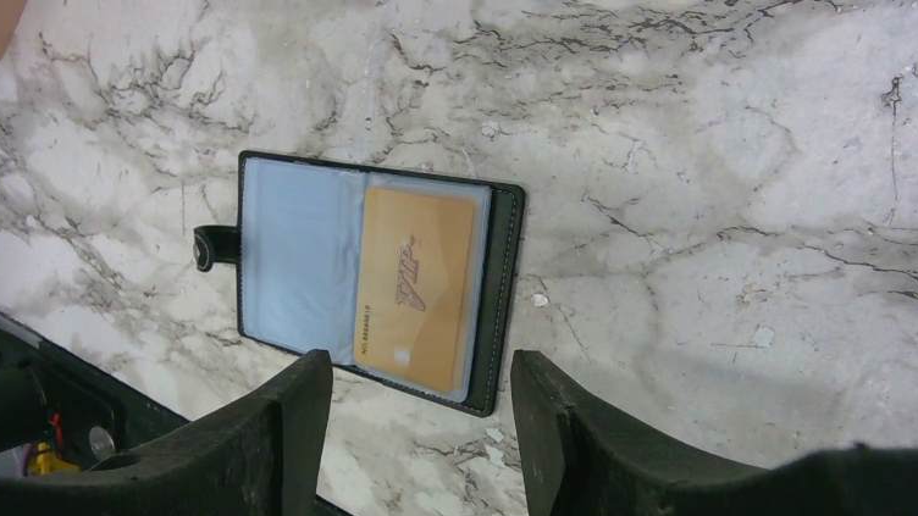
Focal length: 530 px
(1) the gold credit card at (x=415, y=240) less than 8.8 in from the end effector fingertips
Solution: Yes.
